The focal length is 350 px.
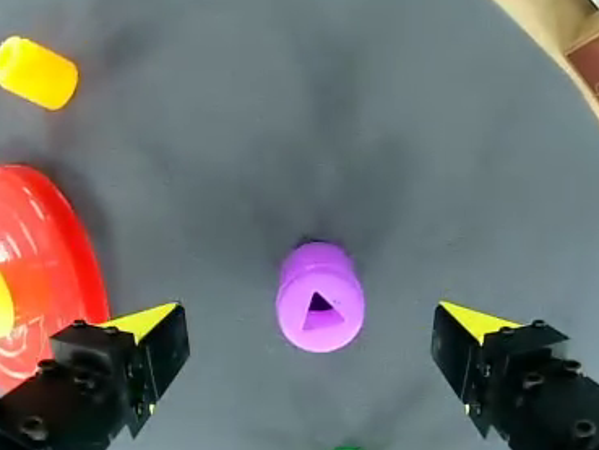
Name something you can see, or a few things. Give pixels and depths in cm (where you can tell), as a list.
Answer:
- orange cylinder [33,75]
- purple cylinder [322,296]: 12.0 cm

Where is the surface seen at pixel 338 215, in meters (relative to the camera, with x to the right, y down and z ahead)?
(0.019, -0.005, 0.165)

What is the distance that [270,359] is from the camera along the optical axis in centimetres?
17.2

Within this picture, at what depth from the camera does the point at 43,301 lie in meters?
0.15

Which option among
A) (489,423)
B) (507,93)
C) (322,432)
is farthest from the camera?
(322,432)

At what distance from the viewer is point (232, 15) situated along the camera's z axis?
0.16 meters

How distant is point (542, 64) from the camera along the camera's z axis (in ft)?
0.49

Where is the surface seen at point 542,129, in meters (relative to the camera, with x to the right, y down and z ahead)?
(0.139, -0.052, 0.155)

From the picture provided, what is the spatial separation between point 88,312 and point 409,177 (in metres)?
0.19

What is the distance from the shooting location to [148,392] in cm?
8.0

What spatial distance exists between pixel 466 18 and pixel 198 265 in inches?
7.88

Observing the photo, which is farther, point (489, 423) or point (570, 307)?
point (570, 307)

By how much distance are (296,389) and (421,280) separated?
8.9 cm

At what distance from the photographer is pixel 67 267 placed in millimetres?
155

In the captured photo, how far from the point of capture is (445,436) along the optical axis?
17.3 cm

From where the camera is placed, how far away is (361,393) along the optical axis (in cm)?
17.2

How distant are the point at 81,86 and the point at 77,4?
69 mm

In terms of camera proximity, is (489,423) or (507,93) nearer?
(489,423)
